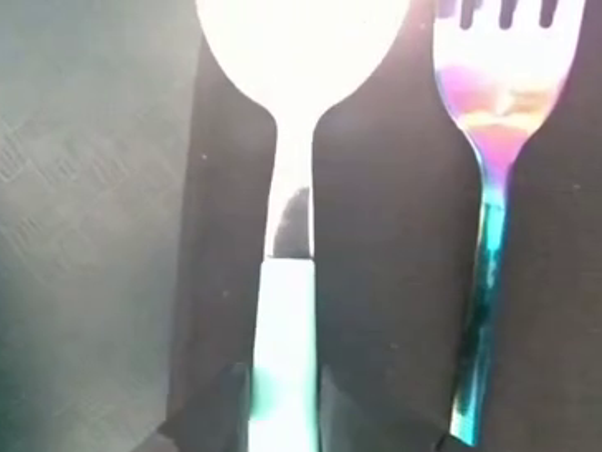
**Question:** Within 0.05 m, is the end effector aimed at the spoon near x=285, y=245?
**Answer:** Yes.

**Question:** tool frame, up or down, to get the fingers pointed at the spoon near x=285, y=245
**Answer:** Up.

